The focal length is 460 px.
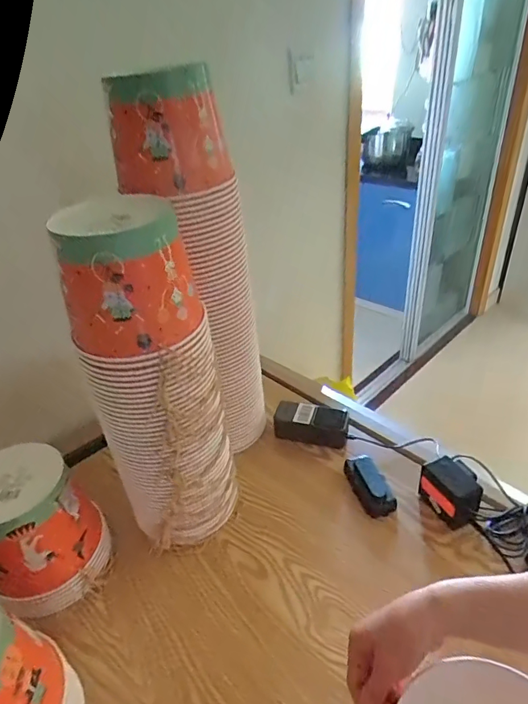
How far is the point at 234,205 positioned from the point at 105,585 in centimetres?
54.9

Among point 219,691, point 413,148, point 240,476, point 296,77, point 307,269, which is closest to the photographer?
point 219,691

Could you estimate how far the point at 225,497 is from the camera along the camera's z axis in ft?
2.213

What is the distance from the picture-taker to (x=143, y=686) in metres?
0.524

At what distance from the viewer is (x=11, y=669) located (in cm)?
40.2

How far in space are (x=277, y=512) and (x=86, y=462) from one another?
0.320 meters

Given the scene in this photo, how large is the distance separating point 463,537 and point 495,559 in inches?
1.81

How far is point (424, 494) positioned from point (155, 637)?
0.424m

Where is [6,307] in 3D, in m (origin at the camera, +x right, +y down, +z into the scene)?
(-0.463, -0.079, 0.820)

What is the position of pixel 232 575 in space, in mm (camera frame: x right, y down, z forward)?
(-43, 307, 627)

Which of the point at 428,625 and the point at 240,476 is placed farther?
the point at 240,476

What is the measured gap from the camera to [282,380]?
3.205ft

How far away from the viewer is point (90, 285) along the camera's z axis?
45.0 centimetres

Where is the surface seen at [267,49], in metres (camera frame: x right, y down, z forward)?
(0.007, -0.634, 0.957)

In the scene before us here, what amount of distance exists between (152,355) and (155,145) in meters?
0.252

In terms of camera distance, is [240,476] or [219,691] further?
[240,476]

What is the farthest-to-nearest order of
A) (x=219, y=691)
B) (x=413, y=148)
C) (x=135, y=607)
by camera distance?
(x=413, y=148) > (x=135, y=607) > (x=219, y=691)

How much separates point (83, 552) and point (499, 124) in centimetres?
189.8

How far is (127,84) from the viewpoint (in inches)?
19.58

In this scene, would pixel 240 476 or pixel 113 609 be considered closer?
pixel 113 609

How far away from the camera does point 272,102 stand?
117.1 cm

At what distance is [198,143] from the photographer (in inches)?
21.81

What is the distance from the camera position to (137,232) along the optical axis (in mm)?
436
